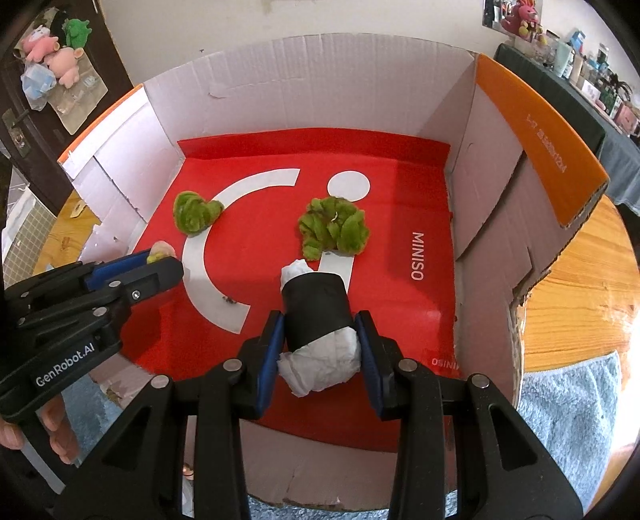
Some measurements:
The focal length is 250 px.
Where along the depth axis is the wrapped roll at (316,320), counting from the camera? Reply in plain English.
Relative to the camera, the wrapped roll at (316,320) sits at a depth of 105mm.
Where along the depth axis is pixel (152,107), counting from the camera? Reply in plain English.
Relative to the camera, pixel (152,107) sits at a depth of 165mm.
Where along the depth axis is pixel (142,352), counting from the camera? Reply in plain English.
Relative to the camera, pixel (142,352) sits at a depth of 128mm.
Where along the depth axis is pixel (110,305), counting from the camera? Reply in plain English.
Relative to the camera, pixel (110,305) sits at a depth of 78mm.
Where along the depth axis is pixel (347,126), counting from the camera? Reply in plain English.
Relative to the camera, pixel (347,126) sits at a depth of 170mm.
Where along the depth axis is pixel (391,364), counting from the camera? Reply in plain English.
Relative to the camera, pixel (391,364) sits at a depth of 77mm.
